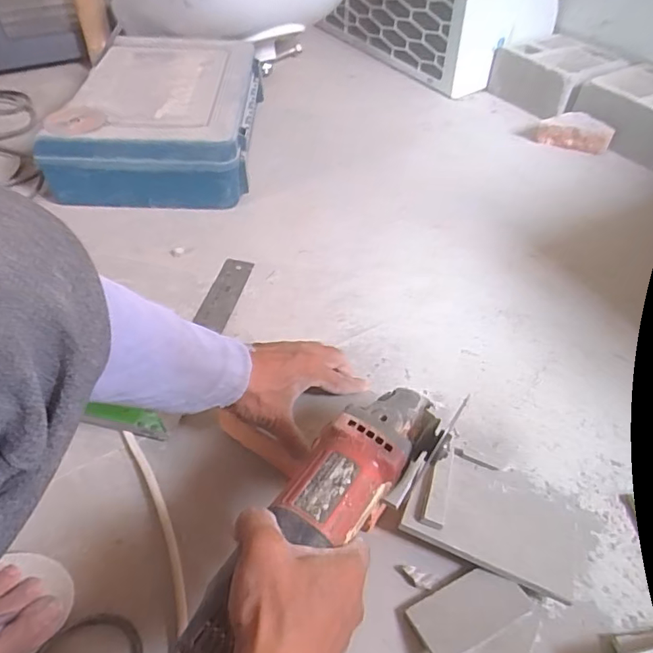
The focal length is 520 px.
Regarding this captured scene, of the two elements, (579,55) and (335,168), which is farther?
(579,55)

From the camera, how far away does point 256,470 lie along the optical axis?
52.4 cm

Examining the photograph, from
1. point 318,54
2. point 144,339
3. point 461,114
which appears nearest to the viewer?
point 144,339

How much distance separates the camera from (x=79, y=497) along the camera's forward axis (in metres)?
0.502

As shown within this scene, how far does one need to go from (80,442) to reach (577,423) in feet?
1.776

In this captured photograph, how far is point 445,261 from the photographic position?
780 millimetres

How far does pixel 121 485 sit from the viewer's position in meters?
0.514

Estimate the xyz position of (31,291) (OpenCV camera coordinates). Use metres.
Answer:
(-0.102, -0.012, 0.179)

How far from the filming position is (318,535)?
339 mm

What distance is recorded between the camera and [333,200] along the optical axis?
2.864 feet

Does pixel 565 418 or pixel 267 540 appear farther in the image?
pixel 565 418

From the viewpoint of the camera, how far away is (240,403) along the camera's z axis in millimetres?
457

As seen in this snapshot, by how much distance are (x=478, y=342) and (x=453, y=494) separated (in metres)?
0.236

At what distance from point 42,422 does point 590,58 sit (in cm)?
133.5

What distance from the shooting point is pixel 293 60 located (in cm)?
129.5

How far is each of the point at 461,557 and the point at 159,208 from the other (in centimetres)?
66.7

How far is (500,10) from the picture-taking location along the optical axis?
3.643ft

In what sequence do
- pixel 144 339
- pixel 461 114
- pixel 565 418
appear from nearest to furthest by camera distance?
1. pixel 144 339
2. pixel 565 418
3. pixel 461 114

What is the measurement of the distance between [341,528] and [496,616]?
0.573 feet

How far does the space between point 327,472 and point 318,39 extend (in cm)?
133.9

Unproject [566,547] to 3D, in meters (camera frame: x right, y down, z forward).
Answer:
(0.223, 0.205, 0.483)

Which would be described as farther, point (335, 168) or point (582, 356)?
point (335, 168)

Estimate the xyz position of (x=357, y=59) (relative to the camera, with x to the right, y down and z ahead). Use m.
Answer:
(0.078, -0.679, 1.324)
